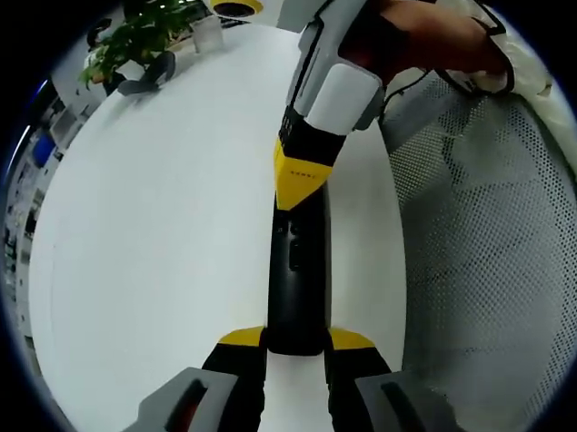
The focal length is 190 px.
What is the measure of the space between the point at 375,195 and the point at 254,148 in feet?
0.415

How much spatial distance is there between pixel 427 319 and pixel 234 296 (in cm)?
18.0

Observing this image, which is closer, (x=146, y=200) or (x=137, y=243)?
(x=137, y=243)

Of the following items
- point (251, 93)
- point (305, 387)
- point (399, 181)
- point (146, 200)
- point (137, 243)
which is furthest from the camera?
point (251, 93)

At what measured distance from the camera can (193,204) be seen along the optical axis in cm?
16.5

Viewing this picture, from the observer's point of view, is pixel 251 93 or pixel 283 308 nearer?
pixel 283 308

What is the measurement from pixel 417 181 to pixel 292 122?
0.162 m

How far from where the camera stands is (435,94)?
0.127m

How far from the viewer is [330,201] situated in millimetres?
158

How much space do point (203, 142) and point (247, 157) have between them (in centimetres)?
6.8

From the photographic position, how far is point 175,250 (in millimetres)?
148

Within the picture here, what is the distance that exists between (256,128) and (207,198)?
98 millimetres

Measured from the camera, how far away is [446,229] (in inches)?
5.32

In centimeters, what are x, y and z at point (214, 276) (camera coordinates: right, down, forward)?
(-5.8, 4.6, 13.8)

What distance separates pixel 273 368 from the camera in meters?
0.108

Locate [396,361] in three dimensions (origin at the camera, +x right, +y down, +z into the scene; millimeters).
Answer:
(85, 114, 101)

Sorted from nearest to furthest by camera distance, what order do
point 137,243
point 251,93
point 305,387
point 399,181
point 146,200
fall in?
point 305,387 → point 137,243 → point 146,200 → point 399,181 → point 251,93

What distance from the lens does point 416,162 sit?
17.2 cm

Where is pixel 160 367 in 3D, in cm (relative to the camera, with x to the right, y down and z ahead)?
(-12.0, 13.3, 10.3)

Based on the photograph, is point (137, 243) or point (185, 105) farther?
point (185, 105)

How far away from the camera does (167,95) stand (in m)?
0.277

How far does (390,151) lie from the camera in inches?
7.94

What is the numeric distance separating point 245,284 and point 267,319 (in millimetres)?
31
